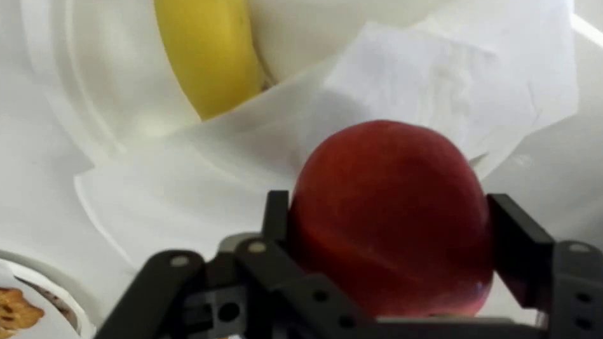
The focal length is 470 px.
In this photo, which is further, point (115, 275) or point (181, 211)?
point (115, 275)

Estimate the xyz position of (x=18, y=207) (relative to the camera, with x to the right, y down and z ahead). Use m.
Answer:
(-0.174, 0.023, 0.285)

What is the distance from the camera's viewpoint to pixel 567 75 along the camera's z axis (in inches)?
7.59

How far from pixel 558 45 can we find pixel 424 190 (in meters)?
0.10

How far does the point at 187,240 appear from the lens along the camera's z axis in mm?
247

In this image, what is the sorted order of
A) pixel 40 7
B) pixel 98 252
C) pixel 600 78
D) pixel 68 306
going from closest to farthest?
pixel 40 7 < pixel 600 78 < pixel 98 252 < pixel 68 306

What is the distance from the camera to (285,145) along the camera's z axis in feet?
0.65

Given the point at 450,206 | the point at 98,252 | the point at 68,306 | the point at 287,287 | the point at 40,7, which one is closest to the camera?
the point at 287,287

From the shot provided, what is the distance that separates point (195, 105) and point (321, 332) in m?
0.13

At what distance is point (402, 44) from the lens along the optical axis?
0.553 ft

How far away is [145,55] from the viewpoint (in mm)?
201

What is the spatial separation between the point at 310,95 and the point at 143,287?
0.336 ft

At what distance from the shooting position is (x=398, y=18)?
0.19 meters

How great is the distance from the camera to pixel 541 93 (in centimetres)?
19.7

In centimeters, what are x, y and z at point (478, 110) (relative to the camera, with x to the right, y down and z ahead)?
(7.4, -2.5, 19.7)

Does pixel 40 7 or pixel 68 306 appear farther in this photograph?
pixel 68 306

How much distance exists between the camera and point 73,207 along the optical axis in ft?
0.94

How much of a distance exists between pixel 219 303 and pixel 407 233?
5.6 cm

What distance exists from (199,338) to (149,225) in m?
0.14

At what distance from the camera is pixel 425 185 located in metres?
0.14

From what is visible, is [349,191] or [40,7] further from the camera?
[40,7]

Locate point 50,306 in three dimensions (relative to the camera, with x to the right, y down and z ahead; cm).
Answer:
(-18.3, 10.0, 33.9)

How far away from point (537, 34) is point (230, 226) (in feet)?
0.53
